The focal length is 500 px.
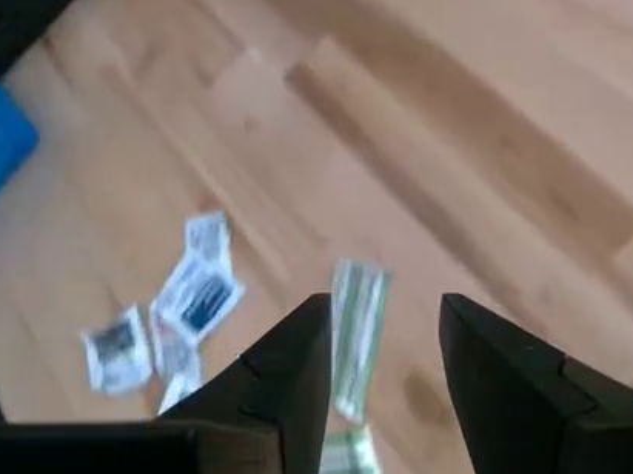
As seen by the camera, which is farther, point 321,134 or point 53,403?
point 53,403

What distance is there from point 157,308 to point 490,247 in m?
0.22

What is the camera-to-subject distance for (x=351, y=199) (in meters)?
0.31

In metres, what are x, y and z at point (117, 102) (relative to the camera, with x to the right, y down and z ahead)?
(-0.157, -0.107, 0.401)

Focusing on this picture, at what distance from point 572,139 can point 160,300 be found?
276 millimetres

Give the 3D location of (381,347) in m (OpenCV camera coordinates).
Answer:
(0.038, 0.063, 0.286)

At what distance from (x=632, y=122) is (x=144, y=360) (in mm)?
330

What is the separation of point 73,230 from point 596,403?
0.40m

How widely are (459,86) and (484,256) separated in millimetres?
105

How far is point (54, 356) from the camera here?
0.37 metres

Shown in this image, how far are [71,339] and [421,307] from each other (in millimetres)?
254

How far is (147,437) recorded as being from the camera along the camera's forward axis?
3.6cm

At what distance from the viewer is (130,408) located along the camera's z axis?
340mm

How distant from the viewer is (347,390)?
28.8 cm

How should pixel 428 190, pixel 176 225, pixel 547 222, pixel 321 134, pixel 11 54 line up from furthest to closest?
pixel 11 54, pixel 176 225, pixel 321 134, pixel 428 190, pixel 547 222

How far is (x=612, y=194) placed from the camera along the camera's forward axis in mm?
255

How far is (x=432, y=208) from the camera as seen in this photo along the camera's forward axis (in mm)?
291

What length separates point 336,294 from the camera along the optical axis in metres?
0.30

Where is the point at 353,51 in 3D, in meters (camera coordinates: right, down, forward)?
(0.025, -0.124, 0.331)

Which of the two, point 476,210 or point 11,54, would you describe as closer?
point 476,210

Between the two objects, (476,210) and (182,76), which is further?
(182,76)

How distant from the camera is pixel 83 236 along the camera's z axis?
1.266ft

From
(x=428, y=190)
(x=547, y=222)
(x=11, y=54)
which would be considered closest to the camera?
(x=547, y=222)
